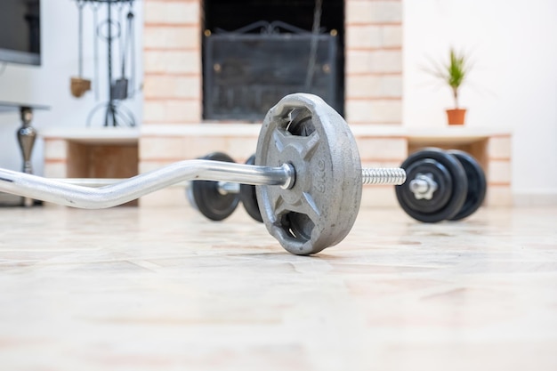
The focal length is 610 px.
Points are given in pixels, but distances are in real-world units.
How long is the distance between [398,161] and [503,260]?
2.14 m

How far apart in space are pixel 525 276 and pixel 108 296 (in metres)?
0.55

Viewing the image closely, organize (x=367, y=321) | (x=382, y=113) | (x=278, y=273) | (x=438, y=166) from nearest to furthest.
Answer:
(x=367, y=321) → (x=278, y=273) → (x=438, y=166) → (x=382, y=113)

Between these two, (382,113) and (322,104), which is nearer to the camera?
(322,104)

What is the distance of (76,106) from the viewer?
3.63 m

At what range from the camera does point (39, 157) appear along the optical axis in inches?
142

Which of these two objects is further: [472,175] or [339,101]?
[339,101]

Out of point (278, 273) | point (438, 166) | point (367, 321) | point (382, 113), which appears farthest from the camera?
point (382, 113)

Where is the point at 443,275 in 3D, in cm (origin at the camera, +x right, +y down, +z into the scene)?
(23, 13, 85)

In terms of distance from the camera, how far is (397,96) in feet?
10.5

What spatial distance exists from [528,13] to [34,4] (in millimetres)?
2908

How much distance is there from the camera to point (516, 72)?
3.68 metres

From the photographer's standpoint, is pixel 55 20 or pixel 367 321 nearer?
pixel 367 321

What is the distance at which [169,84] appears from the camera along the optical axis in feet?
10.6

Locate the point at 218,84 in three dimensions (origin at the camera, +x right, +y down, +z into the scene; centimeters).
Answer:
(-33, -56, 338)

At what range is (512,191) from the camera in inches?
140

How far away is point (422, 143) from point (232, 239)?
2351mm

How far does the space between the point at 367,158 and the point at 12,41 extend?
2050mm

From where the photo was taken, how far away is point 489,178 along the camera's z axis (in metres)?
3.19

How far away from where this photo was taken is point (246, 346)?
483 mm

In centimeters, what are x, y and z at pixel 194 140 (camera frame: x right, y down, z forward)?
(-43, -23, 314)

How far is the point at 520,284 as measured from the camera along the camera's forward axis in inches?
30.2

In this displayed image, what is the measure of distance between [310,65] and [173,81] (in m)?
0.76
